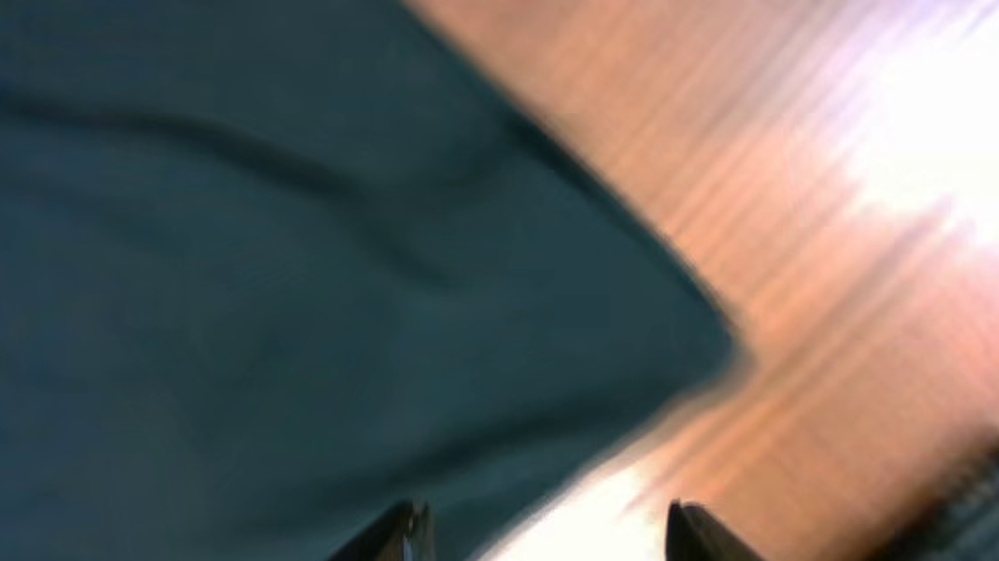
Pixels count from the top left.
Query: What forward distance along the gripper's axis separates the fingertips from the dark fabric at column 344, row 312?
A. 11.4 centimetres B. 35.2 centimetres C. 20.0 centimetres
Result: A
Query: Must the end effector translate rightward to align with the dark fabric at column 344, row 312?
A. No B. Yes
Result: A
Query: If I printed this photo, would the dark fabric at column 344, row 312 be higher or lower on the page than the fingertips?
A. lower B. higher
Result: B
